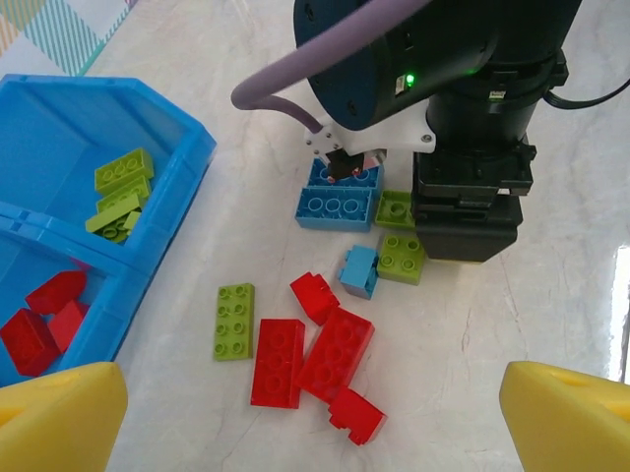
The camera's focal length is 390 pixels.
Seen by the camera, which item is not farther left, the green brick at [234, 302] or the small blue brick at [331, 208]?
The small blue brick

If this photo were flipped vertically, which side of the green brick at [234, 302] would the small blue brick at [331, 208] appear on, right or left?
Right

